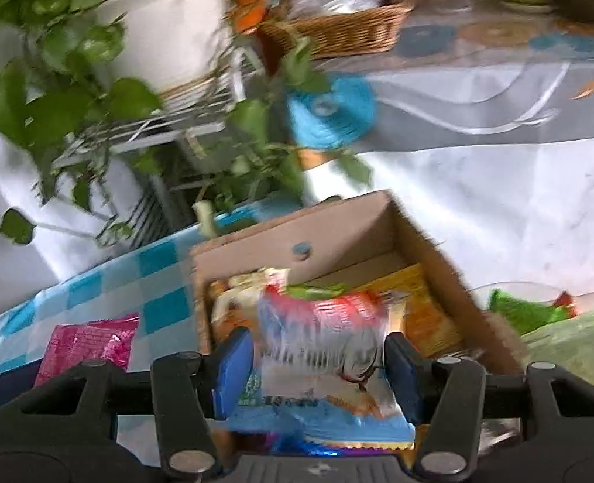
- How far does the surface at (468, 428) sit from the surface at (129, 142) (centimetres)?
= 45.1
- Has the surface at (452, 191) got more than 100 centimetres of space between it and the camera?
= No.
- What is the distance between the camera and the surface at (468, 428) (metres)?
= 0.063
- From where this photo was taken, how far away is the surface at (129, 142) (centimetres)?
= 43.8
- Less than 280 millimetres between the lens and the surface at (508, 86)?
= No.
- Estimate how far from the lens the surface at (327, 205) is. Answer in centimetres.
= 38.7
